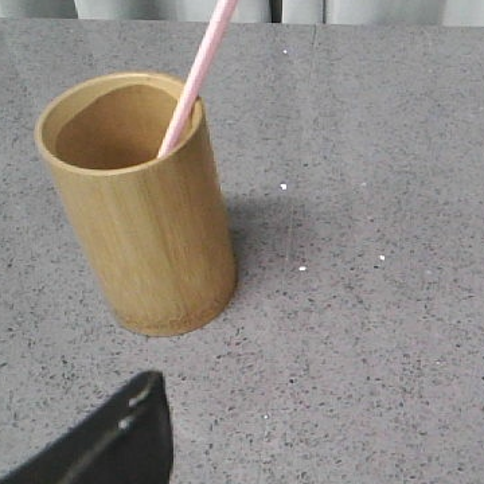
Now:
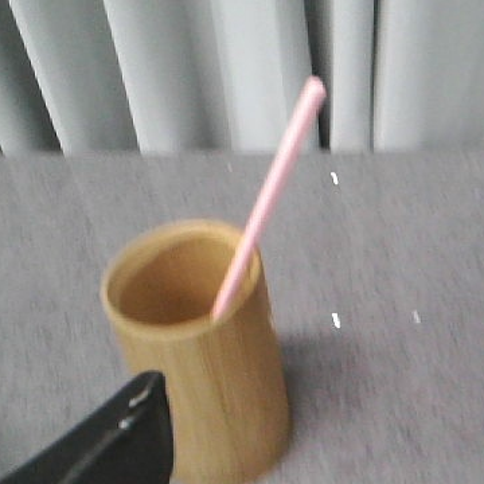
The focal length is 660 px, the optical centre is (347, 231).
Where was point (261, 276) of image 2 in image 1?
[203, 124]
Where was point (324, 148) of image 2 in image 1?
[275, 23]
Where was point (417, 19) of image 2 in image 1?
out of view
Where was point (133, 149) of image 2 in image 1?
[72, 18]
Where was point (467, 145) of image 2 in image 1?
[422, 23]
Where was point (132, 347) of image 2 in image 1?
[69, 183]
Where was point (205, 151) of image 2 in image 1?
[148, 21]
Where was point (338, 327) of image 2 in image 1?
[284, 191]
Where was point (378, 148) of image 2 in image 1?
[331, 22]
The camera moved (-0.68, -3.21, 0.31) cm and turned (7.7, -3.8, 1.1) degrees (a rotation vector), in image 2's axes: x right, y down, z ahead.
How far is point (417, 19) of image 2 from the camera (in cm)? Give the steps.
Same point in image 1: out of view, so can't triangulate
Depth by eye ≈ 58.6 cm
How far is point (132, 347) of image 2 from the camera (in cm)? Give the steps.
Same point in image 1: (69, 183)
Lens distortion: small
With the camera's turn undone = (69, 183) rotated by (-7.7, 3.8, -1.1) degrees = (119, 277)
Shift in y = 277 - 347 = -70 px
Pixels from centre = 277 - 231 = 46 px
Depth = (focal length · move down - pixels from centre · move ahead) / shift = (660 · (-3.21) - 46 · 0.31) / (-70) = (-2118.6 - 14.26) / (-70) = -2132.86 / (-70) = 30.5 cm
